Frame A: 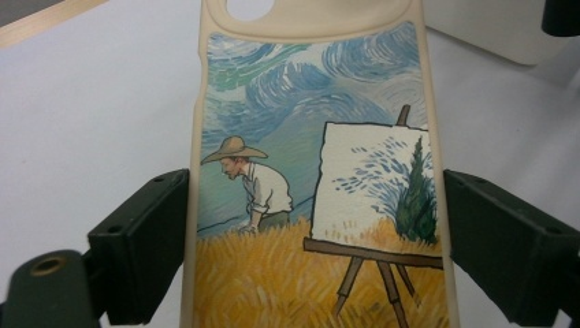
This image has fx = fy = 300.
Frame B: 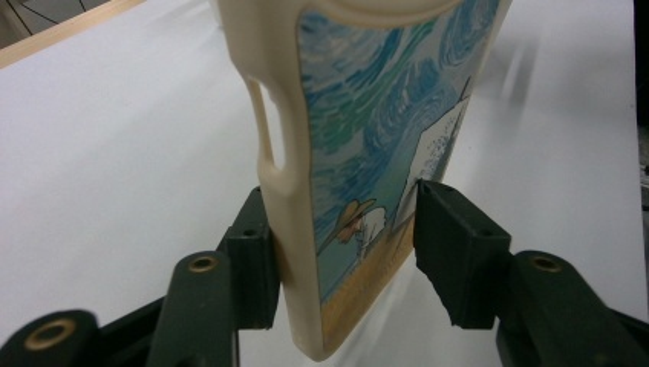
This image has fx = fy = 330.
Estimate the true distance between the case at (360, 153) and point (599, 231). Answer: 189 millimetres.
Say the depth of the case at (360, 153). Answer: 65 millimetres.
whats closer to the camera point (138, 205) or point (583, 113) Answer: Point (138, 205).
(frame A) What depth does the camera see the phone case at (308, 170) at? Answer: 83 millimetres.
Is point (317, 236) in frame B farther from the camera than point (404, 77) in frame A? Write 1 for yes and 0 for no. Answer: 0
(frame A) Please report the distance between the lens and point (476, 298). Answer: 153 millimetres.
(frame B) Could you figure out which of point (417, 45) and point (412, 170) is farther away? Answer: Point (412, 170).
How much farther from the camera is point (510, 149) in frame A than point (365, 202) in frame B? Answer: 125 millimetres.
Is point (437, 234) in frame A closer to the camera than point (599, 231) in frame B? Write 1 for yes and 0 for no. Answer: 1
